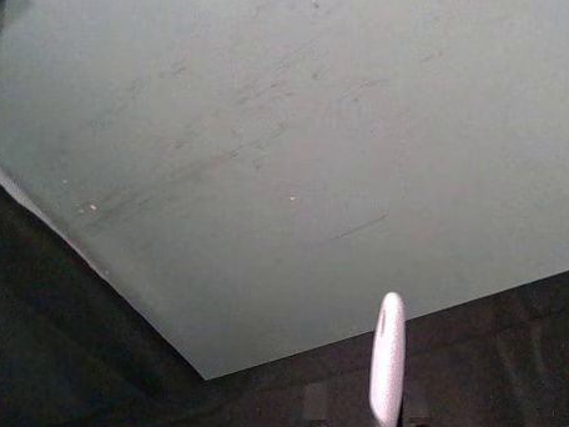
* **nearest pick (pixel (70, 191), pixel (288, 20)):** pixel (288, 20)
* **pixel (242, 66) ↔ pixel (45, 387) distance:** 0.653 m
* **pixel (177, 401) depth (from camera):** 0.544 m
